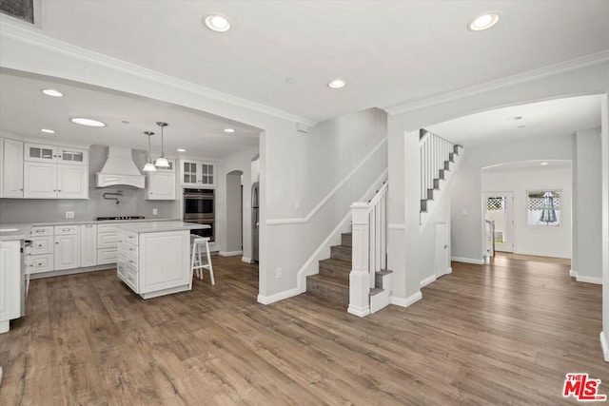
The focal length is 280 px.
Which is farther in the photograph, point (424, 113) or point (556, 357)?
point (424, 113)

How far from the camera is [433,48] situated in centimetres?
215

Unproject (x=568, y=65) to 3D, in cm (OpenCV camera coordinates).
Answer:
(223, -117, 235)

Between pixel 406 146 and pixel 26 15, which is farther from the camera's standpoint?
pixel 406 146

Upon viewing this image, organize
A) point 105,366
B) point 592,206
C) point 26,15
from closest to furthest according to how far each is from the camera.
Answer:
point 26,15 → point 105,366 → point 592,206

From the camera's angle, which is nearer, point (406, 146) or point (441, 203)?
point (406, 146)

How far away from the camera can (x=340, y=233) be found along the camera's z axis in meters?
4.62

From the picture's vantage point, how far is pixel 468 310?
334cm

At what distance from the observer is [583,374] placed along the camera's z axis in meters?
2.07

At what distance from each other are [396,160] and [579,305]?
2911 mm

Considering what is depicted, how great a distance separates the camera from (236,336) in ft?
8.86

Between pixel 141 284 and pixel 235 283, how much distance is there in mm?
1352

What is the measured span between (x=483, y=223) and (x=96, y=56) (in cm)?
694

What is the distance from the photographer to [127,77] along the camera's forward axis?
2.43 metres

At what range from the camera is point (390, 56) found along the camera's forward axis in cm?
229

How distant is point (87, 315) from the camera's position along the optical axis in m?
3.22

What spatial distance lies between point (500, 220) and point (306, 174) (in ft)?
29.5

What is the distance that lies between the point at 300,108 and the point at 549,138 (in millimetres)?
4918

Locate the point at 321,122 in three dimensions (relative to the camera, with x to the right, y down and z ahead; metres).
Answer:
(0.26, -1.25, 4.28)

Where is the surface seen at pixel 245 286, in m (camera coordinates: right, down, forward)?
(-0.93, 1.31, 4.35)

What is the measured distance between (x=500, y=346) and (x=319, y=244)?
2439 millimetres

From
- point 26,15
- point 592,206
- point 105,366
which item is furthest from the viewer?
point 592,206

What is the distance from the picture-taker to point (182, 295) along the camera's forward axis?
12.9 feet
